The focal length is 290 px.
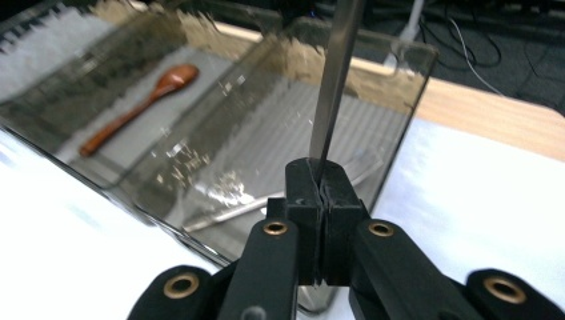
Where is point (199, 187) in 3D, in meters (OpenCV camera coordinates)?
(-0.081, 0.027, 0.284)

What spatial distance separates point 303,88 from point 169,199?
20.4 centimetres

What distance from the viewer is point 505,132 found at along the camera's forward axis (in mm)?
310

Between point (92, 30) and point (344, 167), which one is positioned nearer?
point (344, 167)

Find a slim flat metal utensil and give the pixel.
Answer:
[333,87]

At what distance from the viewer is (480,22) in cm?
147.1

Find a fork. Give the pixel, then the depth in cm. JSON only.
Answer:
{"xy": [233, 215], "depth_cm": 27.2}

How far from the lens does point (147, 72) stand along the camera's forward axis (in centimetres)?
40.1

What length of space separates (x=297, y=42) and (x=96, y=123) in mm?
268

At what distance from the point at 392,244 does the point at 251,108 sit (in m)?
0.262

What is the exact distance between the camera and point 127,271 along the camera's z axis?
25.3 centimetres

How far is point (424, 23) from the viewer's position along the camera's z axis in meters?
1.512

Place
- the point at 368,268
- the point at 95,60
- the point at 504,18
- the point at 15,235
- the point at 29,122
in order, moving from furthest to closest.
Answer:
the point at 504,18 > the point at 95,60 > the point at 29,122 > the point at 15,235 > the point at 368,268

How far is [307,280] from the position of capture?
7.9 centimetres

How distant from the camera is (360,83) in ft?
1.115

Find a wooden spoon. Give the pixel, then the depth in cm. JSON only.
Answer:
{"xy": [143, 108], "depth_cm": 36.5}

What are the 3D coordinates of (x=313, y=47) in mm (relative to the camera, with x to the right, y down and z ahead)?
(37, -132, 339)

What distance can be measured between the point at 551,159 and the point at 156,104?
435 mm

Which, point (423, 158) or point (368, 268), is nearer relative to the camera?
point (368, 268)

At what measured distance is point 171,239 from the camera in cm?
26.5
